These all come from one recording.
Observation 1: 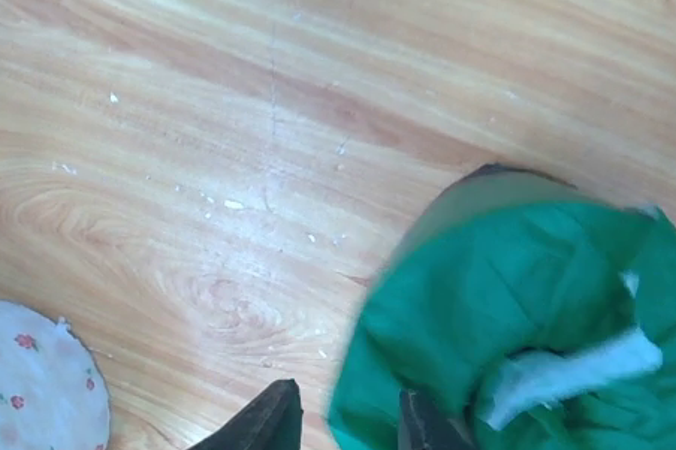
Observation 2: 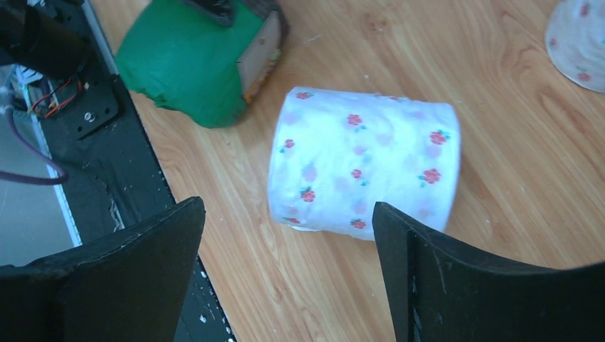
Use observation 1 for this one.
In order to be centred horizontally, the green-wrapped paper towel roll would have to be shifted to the left.
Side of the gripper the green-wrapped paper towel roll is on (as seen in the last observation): left
